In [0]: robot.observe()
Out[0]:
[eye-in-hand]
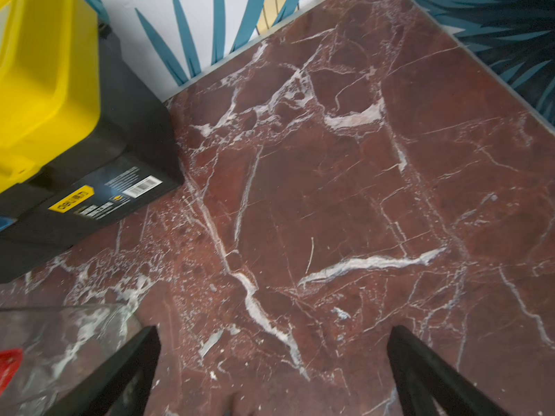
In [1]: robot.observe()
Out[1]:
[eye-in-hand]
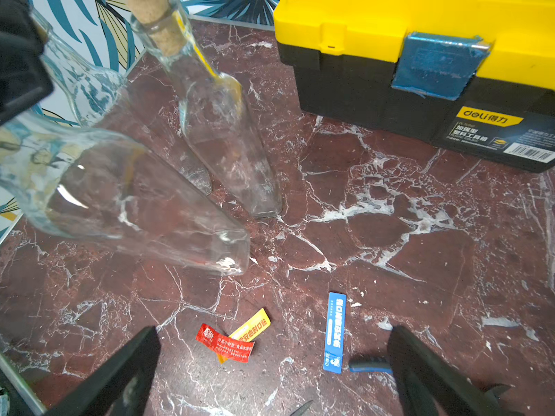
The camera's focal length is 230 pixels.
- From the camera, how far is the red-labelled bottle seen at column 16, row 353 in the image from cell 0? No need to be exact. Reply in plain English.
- As far as I can tell, the red-labelled bottle seen at column 16, row 353 in the image from cell 0 is 163 mm from the camera.
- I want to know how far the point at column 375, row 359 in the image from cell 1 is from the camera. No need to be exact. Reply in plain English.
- The point at column 375, row 359 in the image from cell 1 lies at roughly 259 mm from the camera.
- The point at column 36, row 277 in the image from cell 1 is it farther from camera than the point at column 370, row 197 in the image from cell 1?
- yes
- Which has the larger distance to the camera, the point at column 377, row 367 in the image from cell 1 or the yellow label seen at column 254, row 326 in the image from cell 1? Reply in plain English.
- Of the point at column 377, row 367 in the image from cell 1 and the yellow label seen at column 254, row 326 in the image from cell 1, the one sitting further away is the yellow label seen at column 254, row 326 in the image from cell 1.
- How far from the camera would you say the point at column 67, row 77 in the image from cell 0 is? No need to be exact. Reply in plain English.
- The point at column 67, row 77 in the image from cell 0 appears at a camera distance of 168 mm.
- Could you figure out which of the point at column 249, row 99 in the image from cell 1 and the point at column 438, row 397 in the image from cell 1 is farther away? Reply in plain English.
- Depth comparison of the point at column 249, row 99 in the image from cell 1 and the point at column 438, row 397 in the image from cell 1: the farther is the point at column 249, row 99 in the image from cell 1.
